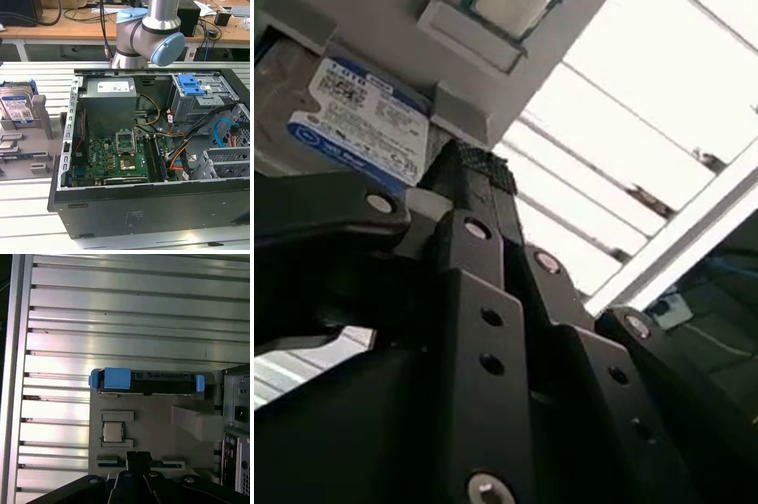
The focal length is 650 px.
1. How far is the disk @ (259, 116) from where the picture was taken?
approximately 22.4 centimetres
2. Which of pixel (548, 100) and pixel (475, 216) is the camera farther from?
pixel (548, 100)
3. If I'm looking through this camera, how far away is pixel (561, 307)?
approximately 11.7 centimetres
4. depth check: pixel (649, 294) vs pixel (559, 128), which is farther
pixel (649, 294)
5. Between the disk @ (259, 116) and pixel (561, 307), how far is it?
approximately 15.7 centimetres
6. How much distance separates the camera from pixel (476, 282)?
approximately 10.0 centimetres
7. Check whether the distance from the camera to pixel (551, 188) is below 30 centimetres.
no
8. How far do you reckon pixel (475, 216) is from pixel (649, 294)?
approximately 33.2 centimetres
